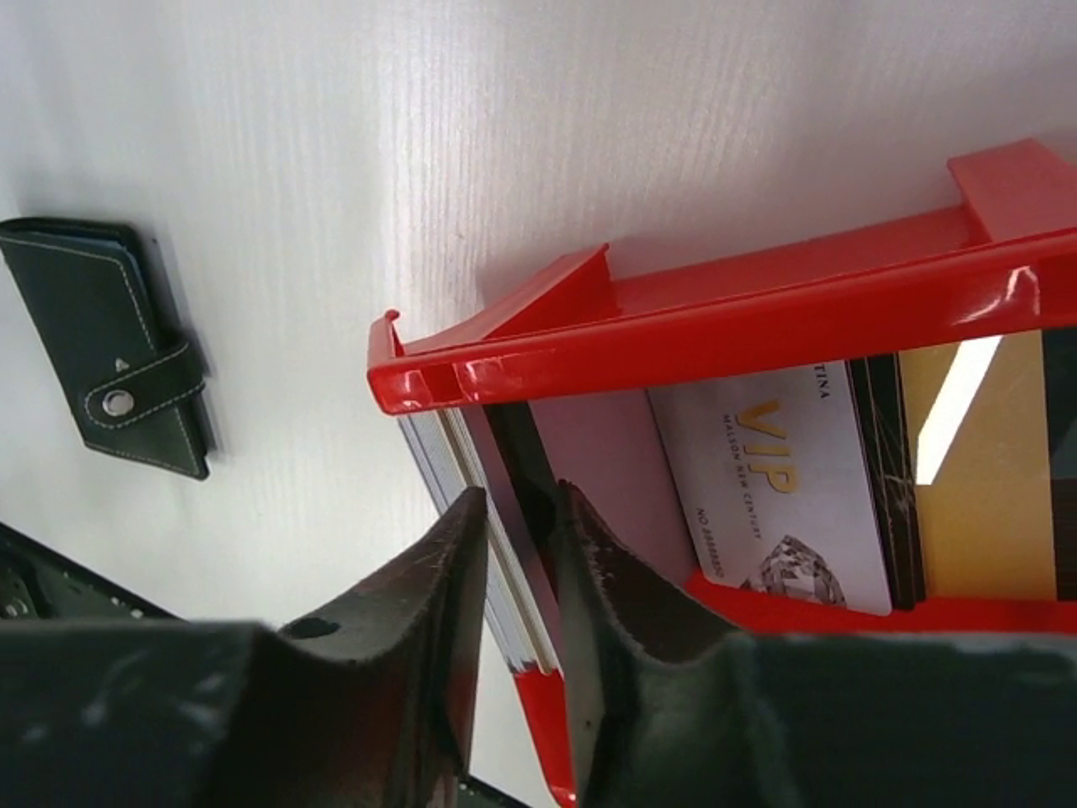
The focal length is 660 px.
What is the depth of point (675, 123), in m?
0.153
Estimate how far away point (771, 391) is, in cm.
16.5
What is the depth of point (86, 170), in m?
0.244
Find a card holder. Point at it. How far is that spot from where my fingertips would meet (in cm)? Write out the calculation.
Where the fingertips would meet: pixel (521, 499), depth ≈ 14.9 cm
Card holder: pixel (128, 374), depth ≈ 24.4 cm
Forward = object depth − fingertip depth = 24.4 − 14.9 = 9.5 cm
Right of the fingertips ≈ -14.9 cm
Down from the fingertips ≈ -3.3 cm
Distance = √(forward² + right² + down²) = √(9.5² + (-14.9)² + (-3.3)²) = 18.0 cm
